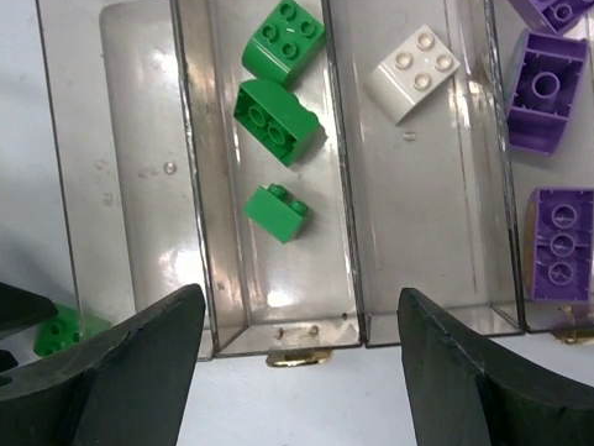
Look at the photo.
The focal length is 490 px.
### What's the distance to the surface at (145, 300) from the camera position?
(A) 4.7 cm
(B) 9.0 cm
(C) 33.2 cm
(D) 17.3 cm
C

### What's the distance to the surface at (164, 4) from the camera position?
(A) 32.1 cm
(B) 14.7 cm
A

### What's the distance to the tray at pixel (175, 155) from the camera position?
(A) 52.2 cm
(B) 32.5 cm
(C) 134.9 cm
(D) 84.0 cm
B

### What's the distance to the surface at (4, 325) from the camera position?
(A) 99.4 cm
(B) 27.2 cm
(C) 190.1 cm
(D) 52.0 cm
B

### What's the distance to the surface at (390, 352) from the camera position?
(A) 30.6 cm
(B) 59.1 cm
A

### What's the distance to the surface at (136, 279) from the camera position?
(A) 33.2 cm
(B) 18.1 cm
A

